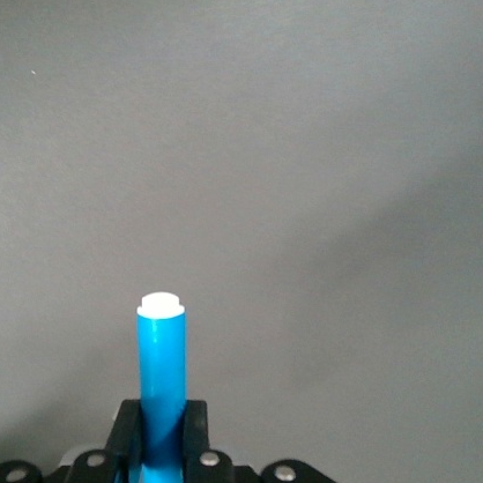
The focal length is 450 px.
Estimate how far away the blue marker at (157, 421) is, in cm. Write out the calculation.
Actual size ≈ 1.2 cm
Edges: (143, 421), (180, 421)
Size in the image = 180 - 143 = 37 px
Distance = focal length × actual size / size in the image = 450 × 1.2 / 37 = 14.6 cm
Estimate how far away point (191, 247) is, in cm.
33.3
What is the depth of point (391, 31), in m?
0.300
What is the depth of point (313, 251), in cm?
33.6
